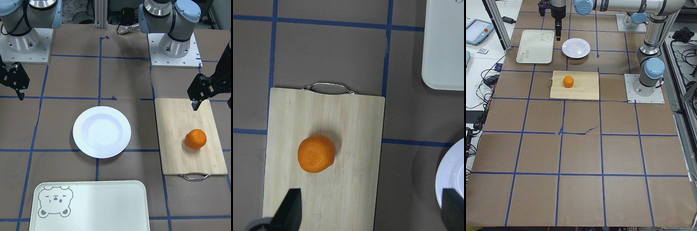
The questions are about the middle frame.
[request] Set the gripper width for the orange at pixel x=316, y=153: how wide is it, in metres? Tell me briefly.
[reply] The span of the orange at pixel x=316, y=153 from edge to edge is 0.074 metres.
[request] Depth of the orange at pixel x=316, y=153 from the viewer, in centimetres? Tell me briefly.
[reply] The estimated depth of the orange at pixel x=316, y=153 from the camera is 42.1 centimetres.
